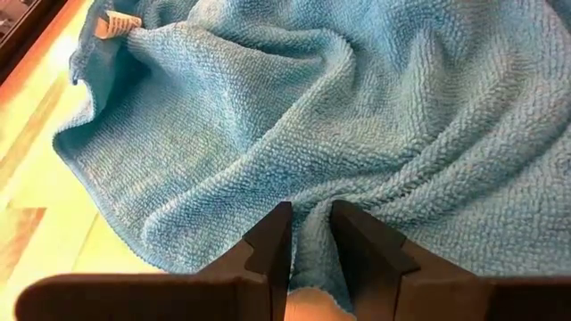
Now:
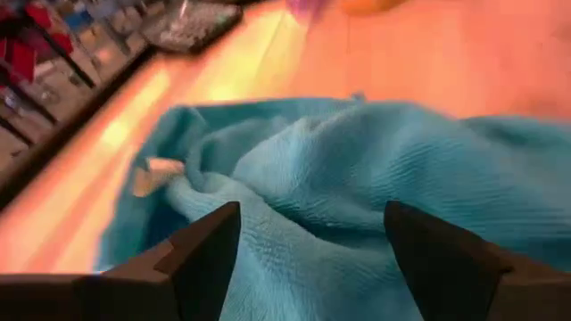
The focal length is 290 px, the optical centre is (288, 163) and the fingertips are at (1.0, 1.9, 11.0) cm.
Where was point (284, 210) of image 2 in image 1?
[224, 36]
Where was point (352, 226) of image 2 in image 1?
[277, 43]
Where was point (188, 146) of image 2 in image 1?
[144, 8]
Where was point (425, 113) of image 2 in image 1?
out of view
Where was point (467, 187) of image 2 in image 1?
out of view
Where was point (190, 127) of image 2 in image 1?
out of view
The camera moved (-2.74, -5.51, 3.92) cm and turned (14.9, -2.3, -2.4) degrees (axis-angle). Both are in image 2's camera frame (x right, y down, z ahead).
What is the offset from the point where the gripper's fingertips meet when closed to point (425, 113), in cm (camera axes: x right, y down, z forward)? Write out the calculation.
Match in image 1: out of view, so can't triangulate
Estimated depth ≈ 13.4 cm
Right of the camera = (x − centre x) × depth / focal length = (425 − 288) × 13.4 / 290 = 6.3 cm
Down from the camera = (y − centre y) × depth / focal length = (113 − 163) × 13.4 / 290 = -2.3 cm
From the fingertips = (right, down, depth) − fingertips = (6.3, -2.3, 13.4) − (1.0, 1.9, 11.0) = (5.3, -4.2, 2.4) cm
Between the fingers? no
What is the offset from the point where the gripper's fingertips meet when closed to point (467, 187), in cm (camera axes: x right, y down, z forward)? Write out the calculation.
Match in image 1: out of view, so can't triangulate
Estimated depth ≈ 11.5 cm
Right of the camera = (x − centre x) × depth / focal length = (467 − 288) × 11.5 / 290 = 7.1 cm
Down from the camera = (y − centre y) × depth / focal length = (187 − 163) × 11.5 / 290 = 1.0 cm
From the fingertips = (right, down, depth) − fingertips = (7.1, 1.0, 11.5) − (1.0, 1.9, 11.0) = (6.1, -0.9, 0.5) cm
Between the fingers? no
